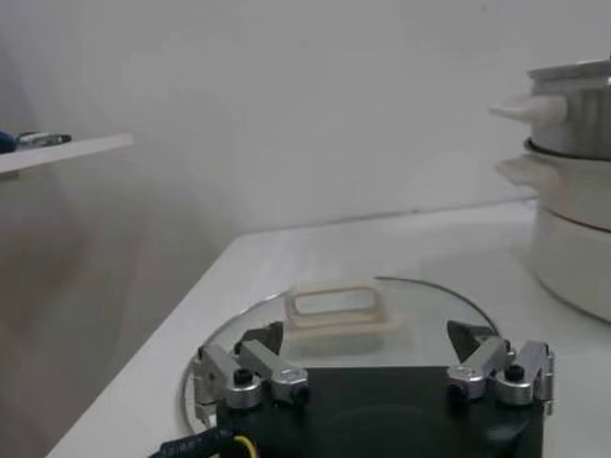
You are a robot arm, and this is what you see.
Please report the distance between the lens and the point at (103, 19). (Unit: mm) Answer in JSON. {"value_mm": 719}
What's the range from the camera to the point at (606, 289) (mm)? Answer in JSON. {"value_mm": 318}
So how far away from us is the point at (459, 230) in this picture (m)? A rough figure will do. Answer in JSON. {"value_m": 0.63}
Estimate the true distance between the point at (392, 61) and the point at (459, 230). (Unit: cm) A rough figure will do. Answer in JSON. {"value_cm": 30}
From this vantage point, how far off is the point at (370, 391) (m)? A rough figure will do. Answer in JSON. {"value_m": 0.15}
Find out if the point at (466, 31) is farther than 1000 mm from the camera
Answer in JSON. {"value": false}
